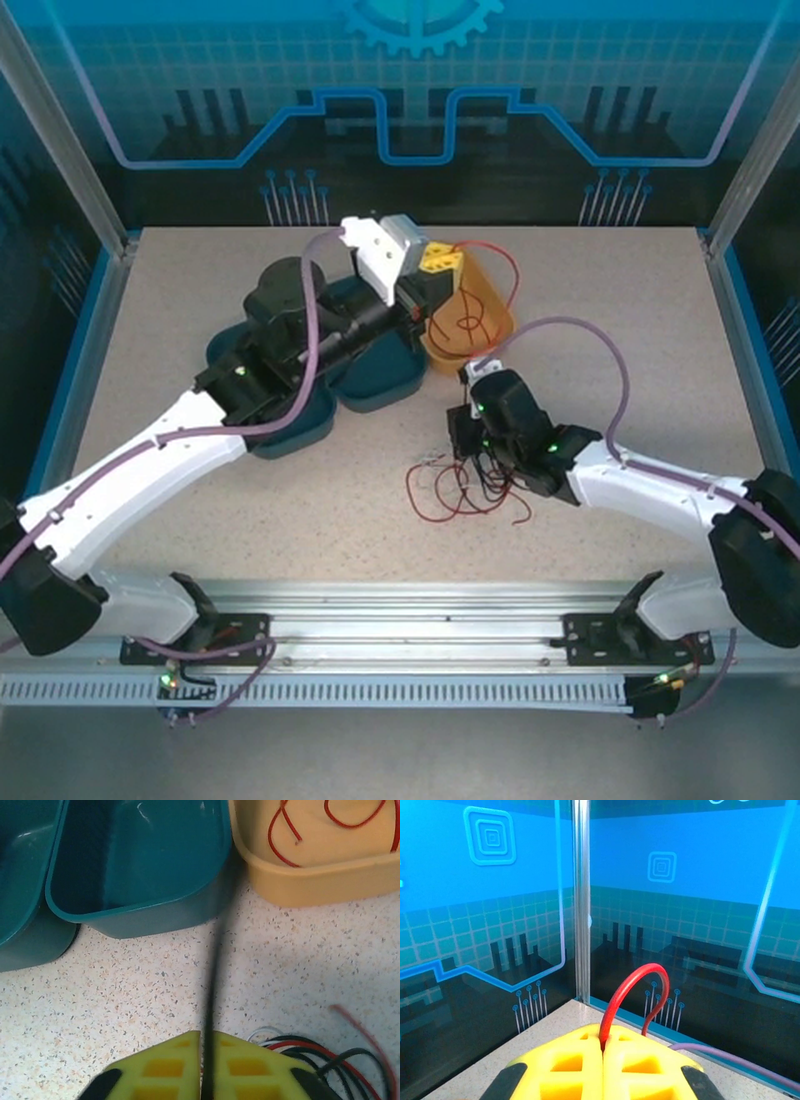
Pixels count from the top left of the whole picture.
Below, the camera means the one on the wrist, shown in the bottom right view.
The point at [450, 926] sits 50.9 cm from the camera.
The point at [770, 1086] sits 56.7 cm from the camera.
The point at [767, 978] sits 56.2 cm from the camera.
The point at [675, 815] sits 57.3 cm from the camera.
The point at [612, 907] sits 75.9 cm from the camera.
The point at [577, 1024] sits 76.4 cm from the camera.
